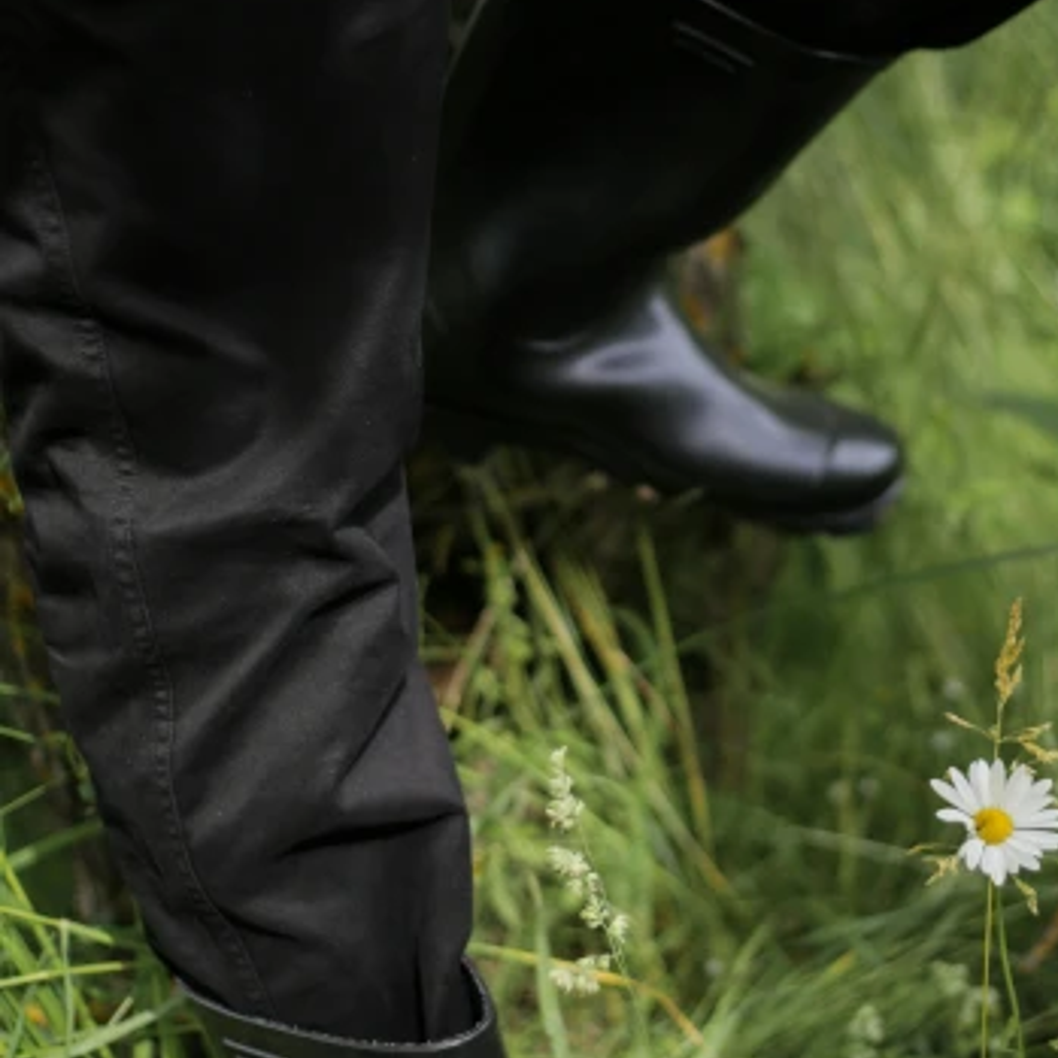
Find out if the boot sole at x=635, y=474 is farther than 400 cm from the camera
No.
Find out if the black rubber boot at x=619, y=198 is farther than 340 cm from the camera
No.
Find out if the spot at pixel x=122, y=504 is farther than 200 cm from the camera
No.
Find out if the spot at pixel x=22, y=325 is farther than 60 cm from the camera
Yes.
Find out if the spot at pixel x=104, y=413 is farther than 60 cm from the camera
Yes.
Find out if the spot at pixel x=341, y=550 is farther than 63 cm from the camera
Yes.
